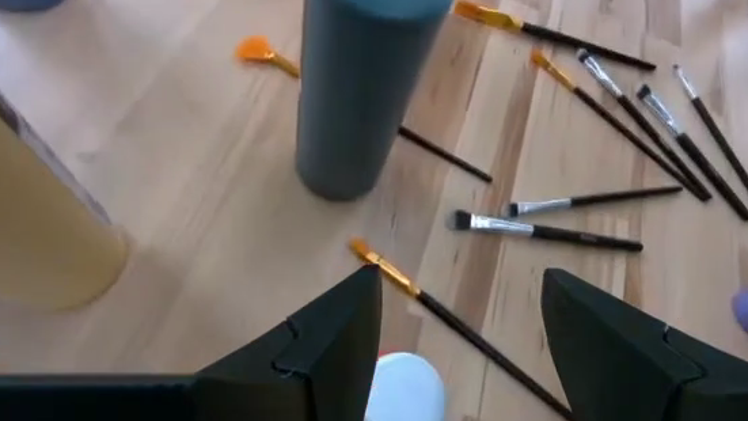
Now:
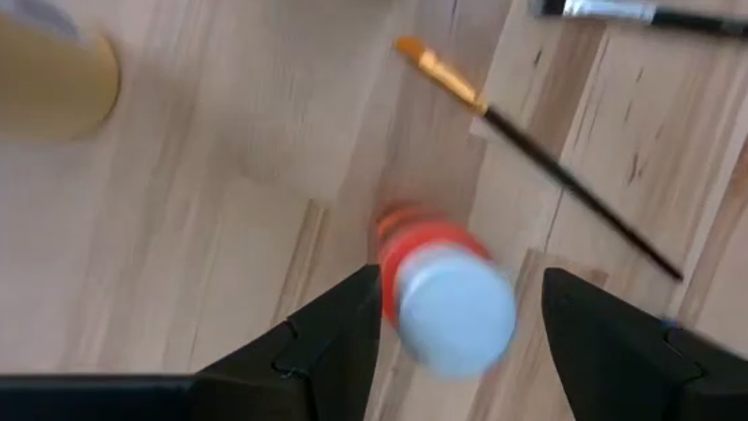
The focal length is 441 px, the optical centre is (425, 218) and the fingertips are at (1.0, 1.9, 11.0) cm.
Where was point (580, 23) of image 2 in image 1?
[483, 235]
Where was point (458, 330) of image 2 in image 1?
[404, 402]
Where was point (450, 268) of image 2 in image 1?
[400, 357]
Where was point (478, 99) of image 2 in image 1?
[413, 286]
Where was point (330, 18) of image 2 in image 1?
[300, 225]
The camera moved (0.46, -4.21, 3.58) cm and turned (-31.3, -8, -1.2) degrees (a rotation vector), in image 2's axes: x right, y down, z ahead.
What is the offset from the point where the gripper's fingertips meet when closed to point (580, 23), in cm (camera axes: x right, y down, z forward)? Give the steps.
Same point in image 1: (483, 235)
Lens distortion: small
Corrected for the turn = (483, 235) rotated by (31.3, 8, 1.2) degrees = (565, -29)
Parallax in y = -29 - 23 = -52 px
Pixels from centre = -29 - 218 = -247 px
Depth = (focal length * move down - pixels from centre * move ahead) / parallax = (441 * (-4.21) - (-247) * 3.58) / (-52) = (-1856.61 - (-884.26)) / (-52) = -972.35 / (-52) = 18.7 cm
Right of the camera = (x - centre x) * depth / focal length = (580 - 425) * 18.7 / 441 = 6.6 cm
Down from the camera = (y - centre y) * depth / focal length = (23 - 218) * 18.7 / 441 = -8.3 cm
Offset = (right, down, depth) - fingertips = (6.6, -8.3, 18.7) - (1.0, 1.9, 11.0) = (5.6, -10.2, 7.7) cm
Between the fingers? no
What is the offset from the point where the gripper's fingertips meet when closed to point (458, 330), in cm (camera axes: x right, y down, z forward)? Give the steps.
Same point in image 1: (404, 402)
Lens distortion: small
Corrected for the turn = (404, 402) rotated by (31.3, 8, 1.2) degrees = (465, 151)
Parallax in y = 151 - 330 = -179 px
Pixels from centre = 151 - 218 = -67 px
Depth = (focal length * move down - pixels from centre * move ahead) / parallax = (441 * (-4.21) - (-67) * 3.58) / (-179) = (-1856.61 - (-239.86)) / (-179) = -1616.75 / (-179) = 9.0 cm
Right of the camera = (x - centre x) * depth / focal length = (458 - 425) * 9.0 / 441 = 0.7 cm
Down from the camera = (y - centre y) * depth / focal length = (330 - 218) * 9.0 / 441 = 2.3 cm
Offset = (right, down, depth) - fingertips = (0.7, 2.3, 9.0) - (1.0, 1.9, 11.0) = (-0.3, 0.4, -2.0) cm
Between the fingers? yes
